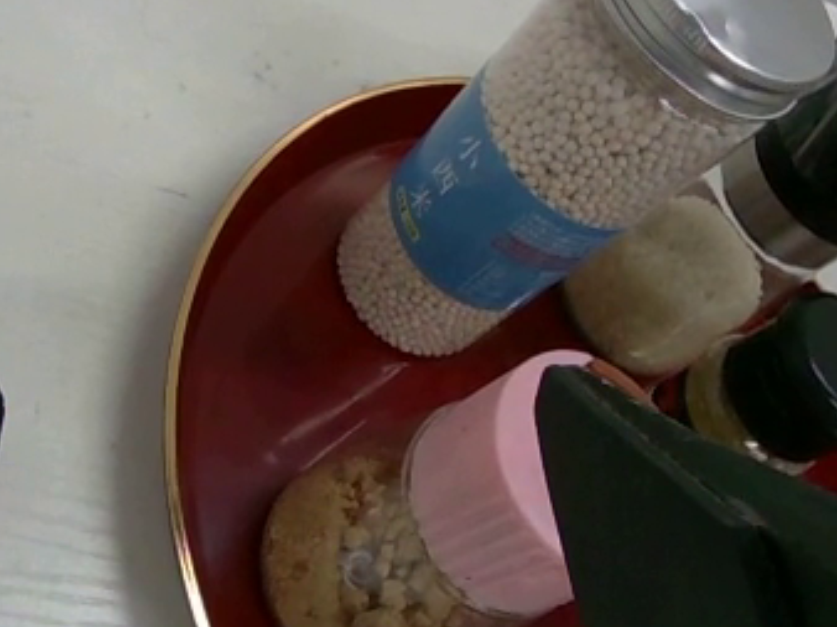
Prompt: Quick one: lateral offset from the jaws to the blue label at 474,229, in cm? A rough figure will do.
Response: right: 5 centimetres

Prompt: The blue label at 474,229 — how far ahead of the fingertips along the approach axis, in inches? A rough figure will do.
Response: 4 inches

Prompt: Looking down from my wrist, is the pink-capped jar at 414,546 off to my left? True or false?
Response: false

